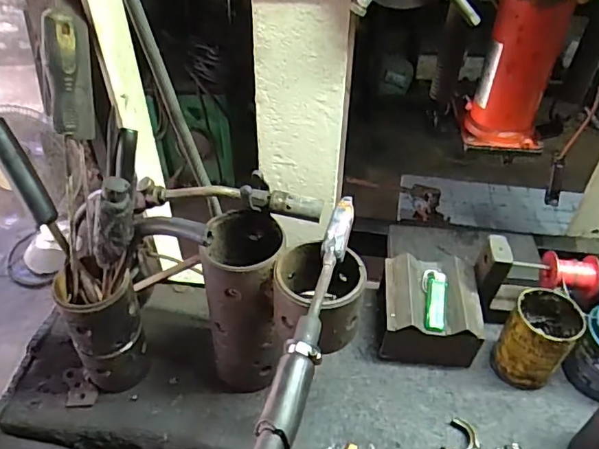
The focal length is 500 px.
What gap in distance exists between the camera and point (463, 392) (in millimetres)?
652

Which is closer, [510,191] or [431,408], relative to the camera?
[431,408]

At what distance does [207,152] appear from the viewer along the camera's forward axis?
2120mm

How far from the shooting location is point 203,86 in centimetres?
193.7

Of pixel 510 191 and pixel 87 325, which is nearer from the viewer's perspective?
pixel 87 325

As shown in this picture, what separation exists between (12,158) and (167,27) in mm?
2154

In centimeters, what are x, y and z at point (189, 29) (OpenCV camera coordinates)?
(-54.7, -97.0, 249.4)

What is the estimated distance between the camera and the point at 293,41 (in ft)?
2.19

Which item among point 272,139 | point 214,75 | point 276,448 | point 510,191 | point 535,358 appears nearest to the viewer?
point 276,448

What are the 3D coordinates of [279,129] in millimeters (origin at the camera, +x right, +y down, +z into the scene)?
(-30, -144, 763)

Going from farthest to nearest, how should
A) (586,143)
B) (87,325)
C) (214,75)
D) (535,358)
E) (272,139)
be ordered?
(214,75) → (586,143) → (272,139) → (535,358) → (87,325)

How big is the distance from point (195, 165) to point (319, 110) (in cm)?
20.7

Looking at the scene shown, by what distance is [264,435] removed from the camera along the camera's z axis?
366 mm

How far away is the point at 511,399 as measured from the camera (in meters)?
0.65

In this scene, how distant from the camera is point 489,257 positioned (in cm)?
63.9

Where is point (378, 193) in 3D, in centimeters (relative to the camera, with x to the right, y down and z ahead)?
(33.1, -13.1, 211.8)

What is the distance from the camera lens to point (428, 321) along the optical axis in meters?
0.63

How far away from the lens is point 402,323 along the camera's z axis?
0.63 metres

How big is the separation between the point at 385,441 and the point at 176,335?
11.67 inches

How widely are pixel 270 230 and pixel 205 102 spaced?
1.54 m

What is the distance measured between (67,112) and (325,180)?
1.419 ft

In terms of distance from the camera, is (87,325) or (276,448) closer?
(276,448)

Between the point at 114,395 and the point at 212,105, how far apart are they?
5.043ft
